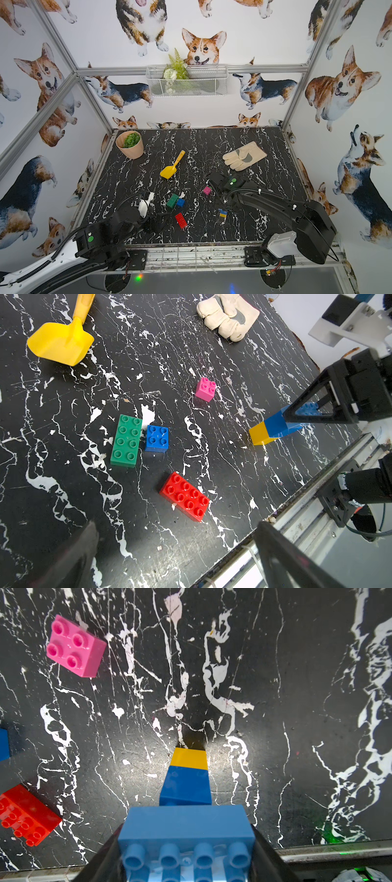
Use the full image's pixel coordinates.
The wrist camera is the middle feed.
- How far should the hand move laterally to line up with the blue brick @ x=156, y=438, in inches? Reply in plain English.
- To be in line with the blue brick @ x=156, y=438, the fingertips should slide 1.2 inches left.
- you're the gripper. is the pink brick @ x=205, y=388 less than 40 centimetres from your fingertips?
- Yes
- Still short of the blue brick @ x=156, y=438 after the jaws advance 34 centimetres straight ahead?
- No
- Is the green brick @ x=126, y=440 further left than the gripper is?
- Yes
